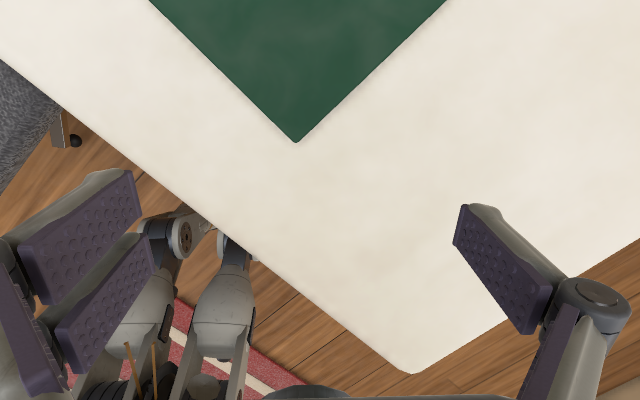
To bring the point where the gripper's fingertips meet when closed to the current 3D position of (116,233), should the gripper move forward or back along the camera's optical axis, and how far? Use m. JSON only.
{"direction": "back", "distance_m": 0.023}

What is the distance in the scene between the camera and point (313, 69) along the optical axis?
0.820ft

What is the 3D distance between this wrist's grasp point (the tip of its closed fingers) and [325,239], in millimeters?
193

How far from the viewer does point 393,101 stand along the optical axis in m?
0.270

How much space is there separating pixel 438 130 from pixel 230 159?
17.5 centimetres

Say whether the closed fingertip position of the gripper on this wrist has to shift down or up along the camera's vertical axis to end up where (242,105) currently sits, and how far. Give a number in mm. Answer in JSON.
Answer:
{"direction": "up", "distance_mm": 83}

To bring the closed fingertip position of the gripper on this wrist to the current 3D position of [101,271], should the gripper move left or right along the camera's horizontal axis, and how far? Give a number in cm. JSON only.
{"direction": "left", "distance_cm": 6.4}

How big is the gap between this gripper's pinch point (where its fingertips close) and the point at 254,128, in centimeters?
16.5

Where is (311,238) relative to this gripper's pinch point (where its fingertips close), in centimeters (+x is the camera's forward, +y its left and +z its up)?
(19.0, 0.2, -2.8)

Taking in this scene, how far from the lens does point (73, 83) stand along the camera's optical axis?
25.6 centimetres

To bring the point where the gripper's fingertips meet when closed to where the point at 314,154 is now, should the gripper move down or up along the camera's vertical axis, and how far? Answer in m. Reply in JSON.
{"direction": "up", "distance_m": 0.047}

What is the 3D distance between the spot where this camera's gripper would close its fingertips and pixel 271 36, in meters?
0.167

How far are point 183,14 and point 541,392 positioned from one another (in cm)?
27.0

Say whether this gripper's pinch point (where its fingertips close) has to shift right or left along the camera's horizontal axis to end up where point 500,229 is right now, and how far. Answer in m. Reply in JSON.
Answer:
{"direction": "right", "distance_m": 0.066}

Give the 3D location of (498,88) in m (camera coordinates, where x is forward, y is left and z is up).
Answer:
(0.268, -0.141, 0.088)

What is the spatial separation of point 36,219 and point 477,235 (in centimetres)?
13.1

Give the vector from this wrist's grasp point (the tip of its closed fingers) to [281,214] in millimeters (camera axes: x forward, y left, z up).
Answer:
(178, 29, -4)

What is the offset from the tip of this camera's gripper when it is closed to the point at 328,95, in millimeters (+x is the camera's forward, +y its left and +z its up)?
(126, -13, 89)

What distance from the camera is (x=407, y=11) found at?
0.773 ft

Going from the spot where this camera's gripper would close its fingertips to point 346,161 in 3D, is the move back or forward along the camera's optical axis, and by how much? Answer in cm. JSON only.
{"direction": "forward", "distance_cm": 15.8}
